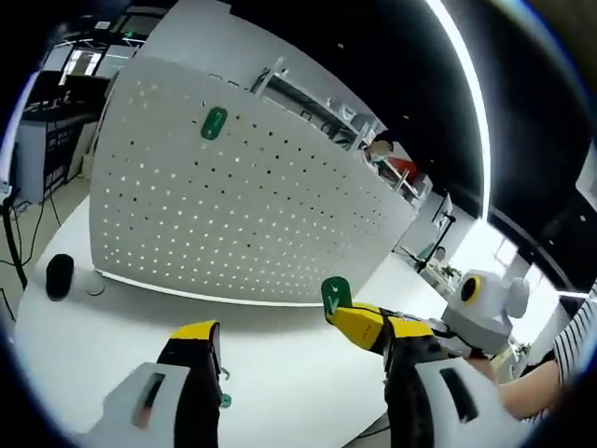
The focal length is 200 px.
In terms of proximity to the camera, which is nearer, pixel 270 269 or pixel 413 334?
pixel 413 334

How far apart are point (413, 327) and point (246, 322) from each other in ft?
1.181

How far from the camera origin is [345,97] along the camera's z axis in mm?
2669

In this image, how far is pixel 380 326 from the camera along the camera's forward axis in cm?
12.3

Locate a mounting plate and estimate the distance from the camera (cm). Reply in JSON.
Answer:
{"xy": [214, 123], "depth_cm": 21.0}

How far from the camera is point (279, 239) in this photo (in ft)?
1.166

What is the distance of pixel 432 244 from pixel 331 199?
1999 mm

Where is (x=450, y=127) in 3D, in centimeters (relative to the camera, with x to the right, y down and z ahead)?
(224.5, -153.8, 201.4)

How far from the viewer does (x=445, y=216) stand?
1.804 m

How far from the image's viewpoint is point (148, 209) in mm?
226

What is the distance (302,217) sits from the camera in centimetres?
35.0

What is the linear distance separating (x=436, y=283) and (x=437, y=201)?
2652 mm

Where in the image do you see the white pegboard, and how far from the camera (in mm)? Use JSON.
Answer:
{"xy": [232, 215], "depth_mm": 292}

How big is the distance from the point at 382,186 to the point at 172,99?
0.412m

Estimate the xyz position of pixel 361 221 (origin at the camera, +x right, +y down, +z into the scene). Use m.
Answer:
(0.135, -0.019, 0.423)

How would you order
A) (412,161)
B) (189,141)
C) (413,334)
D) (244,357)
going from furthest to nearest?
1. (412,161)
2. (244,357)
3. (189,141)
4. (413,334)

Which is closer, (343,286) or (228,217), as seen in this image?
(343,286)

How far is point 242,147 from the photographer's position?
24.4 centimetres

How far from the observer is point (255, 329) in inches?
14.23
